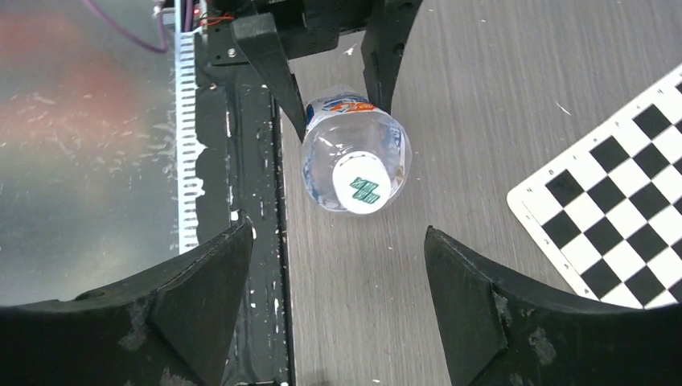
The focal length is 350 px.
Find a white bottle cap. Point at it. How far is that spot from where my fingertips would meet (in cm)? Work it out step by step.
Where the fingertips would meet: pixel (335, 233), depth ≈ 14.9 cm
White bottle cap: pixel (361, 178), depth ≈ 18.5 cm
Forward = object depth - fingertip depth = 18.5 - 14.9 = 3.6 cm
Right of the fingertips ≈ 1.3 cm
Down from the fingertips ≈ -2.5 cm
Straight-line distance = sqrt(forward^2 + right^2 + down^2) = sqrt(3.6^2 + 1.3^2 + (-2.5)^2) = 4.6 cm
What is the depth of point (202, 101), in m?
0.464
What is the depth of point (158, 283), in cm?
8.4
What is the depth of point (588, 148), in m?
0.445
